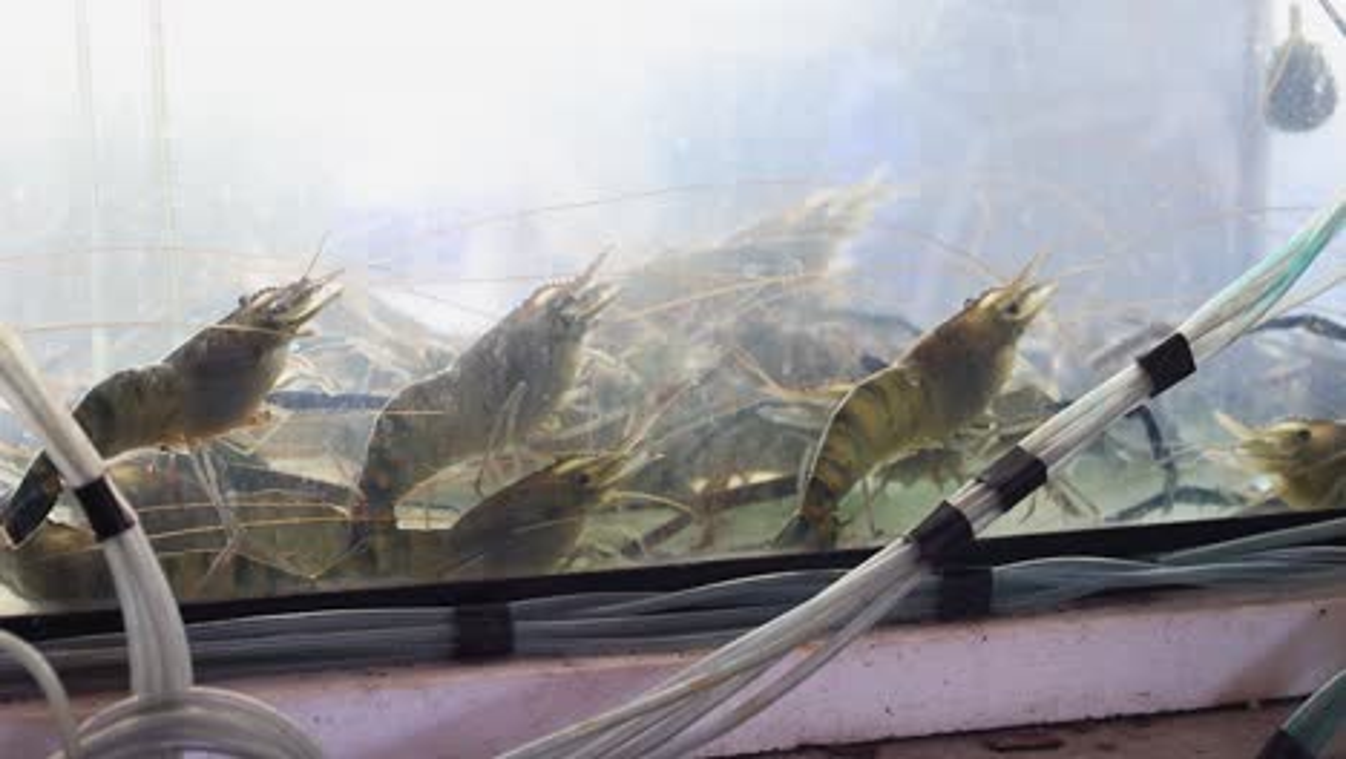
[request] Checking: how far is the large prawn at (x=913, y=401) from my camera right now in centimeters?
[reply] 57.8
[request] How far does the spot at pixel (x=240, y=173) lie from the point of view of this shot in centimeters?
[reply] 52.1
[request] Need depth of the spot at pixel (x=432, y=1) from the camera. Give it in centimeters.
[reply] 52.1
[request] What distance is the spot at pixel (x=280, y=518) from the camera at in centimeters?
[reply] 53.4
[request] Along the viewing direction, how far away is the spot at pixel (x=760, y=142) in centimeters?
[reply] 56.9
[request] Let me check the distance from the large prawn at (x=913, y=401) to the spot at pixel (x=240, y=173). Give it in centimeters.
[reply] 27.1
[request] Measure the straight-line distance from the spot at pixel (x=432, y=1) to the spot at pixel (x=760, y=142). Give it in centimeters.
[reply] 13.7
